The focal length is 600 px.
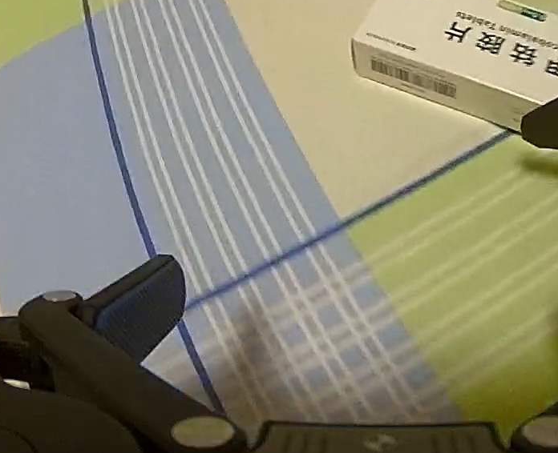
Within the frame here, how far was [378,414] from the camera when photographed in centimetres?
19.5

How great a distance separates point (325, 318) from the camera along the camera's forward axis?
0.694 feet

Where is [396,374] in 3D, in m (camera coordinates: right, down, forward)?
(0.038, 0.052, 0.199)

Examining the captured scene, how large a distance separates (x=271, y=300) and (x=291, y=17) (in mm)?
136

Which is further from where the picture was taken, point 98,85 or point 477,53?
point 98,85

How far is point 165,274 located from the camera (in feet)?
0.451

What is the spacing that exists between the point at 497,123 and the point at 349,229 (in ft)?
0.240

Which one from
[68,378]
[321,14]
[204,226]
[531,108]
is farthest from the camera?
[321,14]

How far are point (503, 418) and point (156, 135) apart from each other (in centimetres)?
18.0

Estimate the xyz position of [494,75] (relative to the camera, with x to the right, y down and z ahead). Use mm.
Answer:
(80, -56, 208)

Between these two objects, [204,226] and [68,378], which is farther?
[204,226]

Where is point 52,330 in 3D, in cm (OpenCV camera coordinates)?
(-3.7, 1.8, 9.2)

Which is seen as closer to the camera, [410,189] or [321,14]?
[410,189]

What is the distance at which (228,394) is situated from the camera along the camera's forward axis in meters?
0.208

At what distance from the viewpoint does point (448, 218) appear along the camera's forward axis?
0.216 m

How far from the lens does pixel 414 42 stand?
0.725 ft

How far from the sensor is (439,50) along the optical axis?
0.217m

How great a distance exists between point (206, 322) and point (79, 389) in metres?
0.139

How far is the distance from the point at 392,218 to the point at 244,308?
64 millimetres

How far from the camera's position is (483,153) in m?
0.223

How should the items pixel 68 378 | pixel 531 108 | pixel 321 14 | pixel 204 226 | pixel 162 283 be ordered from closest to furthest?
pixel 68 378 < pixel 162 283 < pixel 531 108 < pixel 204 226 < pixel 321 14

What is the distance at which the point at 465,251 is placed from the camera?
21.0 cm

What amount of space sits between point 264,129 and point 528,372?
5.58 inches
